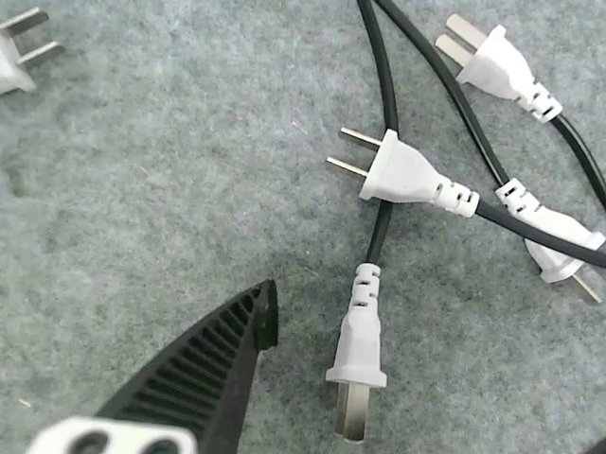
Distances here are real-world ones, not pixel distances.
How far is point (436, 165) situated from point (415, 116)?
22 millimetres

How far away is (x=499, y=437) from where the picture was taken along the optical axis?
14.7 cm

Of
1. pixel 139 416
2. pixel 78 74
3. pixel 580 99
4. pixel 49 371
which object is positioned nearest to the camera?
pixel 139 416

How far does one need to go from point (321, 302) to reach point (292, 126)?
6.8cm

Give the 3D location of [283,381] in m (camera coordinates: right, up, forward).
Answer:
(-0.009, -0.050, 0.140)

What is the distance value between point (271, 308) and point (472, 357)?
8.0 cm

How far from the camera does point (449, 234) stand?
164 mm

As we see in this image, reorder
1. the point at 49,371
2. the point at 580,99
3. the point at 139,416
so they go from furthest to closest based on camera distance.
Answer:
the point at 580,99 → the point at 49,371 → the point at 139,416

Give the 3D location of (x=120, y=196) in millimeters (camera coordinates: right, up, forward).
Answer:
(-65, 11, 146)

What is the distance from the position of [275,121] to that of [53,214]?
83 millimetres

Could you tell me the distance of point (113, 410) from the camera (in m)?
0.078

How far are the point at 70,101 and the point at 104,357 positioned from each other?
89 mm

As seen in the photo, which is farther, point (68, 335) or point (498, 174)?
point (498, 174)

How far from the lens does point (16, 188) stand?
0.462 feet

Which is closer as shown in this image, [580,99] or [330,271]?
[330,271]

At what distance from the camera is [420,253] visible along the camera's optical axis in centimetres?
16.0

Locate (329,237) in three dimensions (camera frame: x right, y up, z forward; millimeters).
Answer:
(7, -4, 155)

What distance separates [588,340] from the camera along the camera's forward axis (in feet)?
0.529

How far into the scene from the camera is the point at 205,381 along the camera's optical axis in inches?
3.55

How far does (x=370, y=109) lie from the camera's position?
0.562 feet

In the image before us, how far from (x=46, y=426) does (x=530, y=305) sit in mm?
168

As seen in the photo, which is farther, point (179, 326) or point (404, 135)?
point (404, 135)

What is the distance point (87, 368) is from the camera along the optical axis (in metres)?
0.132
